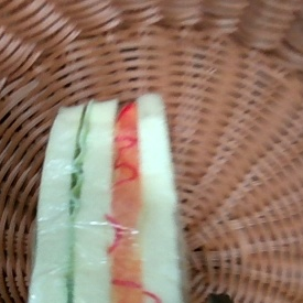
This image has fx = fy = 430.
- From this vantage point, how far off is the basket floor near (280, 169)? Reply in plain English.
- The camera is 20.9 cm from the basket floor near (280, 169).
- What's the distance to point (92, 50) from the camera position? Reply in plain English.
- About 19.6 cm.
- Guess how far point (118, 166) is from the lens. Reply in plain English.
- Its depth is about 16.0 cm.
- Estimate the distance that separates point (29, 44) and the basket floor near (280, 169). Reply in plain English.
- About 13.0 cm.
